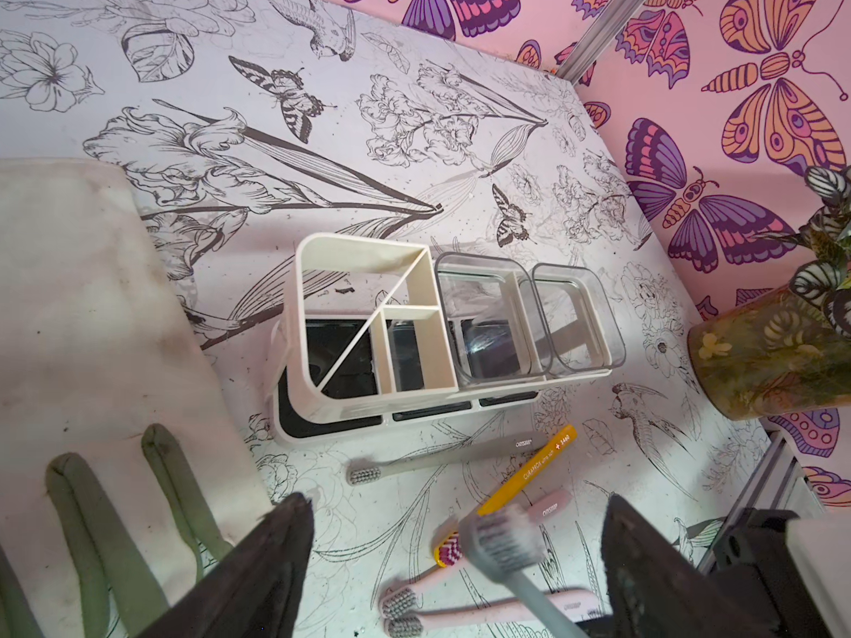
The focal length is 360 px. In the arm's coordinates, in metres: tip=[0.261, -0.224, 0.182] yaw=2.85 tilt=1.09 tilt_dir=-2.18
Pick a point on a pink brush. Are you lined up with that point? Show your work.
Pink brush: pixel (398, 602)
Spot straight below the gripper: (459, 514)
Offset right in the image: about 0.056 m (measured in the arm's xy plane; from this camera angle, the point appears left of the landing spot)
Offset up in the image: about -0.036 m
Image right, in the arm's axes = (cos(yaw), sin(yaw)) = (cos(2.85), sin(2.85)) = (-0.958, 0.287)
Image up, in the arm's axes = (-sin(yaw), cos(yaw)) = (-0.287, -0.958)
Move = offset right * image right + offset up * image up = 0.056 * (-0.958, 0.287) + (-0.036) * (-0.287, -0.958) = (-0.043, 0.051) m
Target = tip + move = (0.261, -0.224) + (-0.043, 0.051) = (0.218, -0.173) m
Distance to move = sqrt((-0.043)^2 + 0.051^2) = 0.067 m
Lined up (within 0.02 m)? 0.067 >= 0.02, so no
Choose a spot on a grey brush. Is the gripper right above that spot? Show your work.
Grey brush: pixel (520, 443)
Spot straight below the gripper: (459, 514)
Offset right in the image: about 0.160 m
Offset up in the image: about 0.063 m
Image right, in the arm's axes = (cos(yaw), sin(yaw)) = (cos(2.85), sin(2.85)) = (-0.958, 0.287)
Image up, in the arm's axes = (-sin(yaw), cos(yaw)) = (-0.287, -0.958)
Move = offset right * image right + offset up * image up = 0.160 * (-0.958, 0.287) + 0.063 * (-0.287, -0.958) = (-0.171, -0.014) m
Target = tip + move = (0.261, -0.224) + (-0.171, -0.014) = (0.090, -0.238) m
Distance to move = sqrt((-0.171)^2 + (-0.014)^2) = 0.172 m
Lined up (within 0.02 m)? 0.172 >= 0.02, so no
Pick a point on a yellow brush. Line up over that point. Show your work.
Yellow brush: pixel (448, 553)
Spot straight below the gripper: (459, 514)
Offset right in the image: about 0.085 m (measured in the arm's xy plane; from this camera angle, the point appears left of the landing spot)
Offset up in the image: about -0.012 m
Image right, in the arm's axes = (cos(yaw), sin(yaw)) = (cos(2.85), sin(2.85)) = (-0.958, 0.287)
Image up, in the arm's axes = (-sin(yaw), cos(yaw)) = (-0.287, -0.958)
Move = offset right * image right + offset up * image up = 0.085 * (-0.958, 0.287) + (-0.012) * (-0.287, -0.958) = (-0.078, 0.036) m
Target = tip + move = (0.261, -0.224) + (-0.078, 0.036) = (0.183, -0.188) m
Distance to move = sqrt((-0.078)^2 + 0.036^2) = 0.086 m
Already lined up (within 0.02 m)? 0.086 >= 0.02, so no
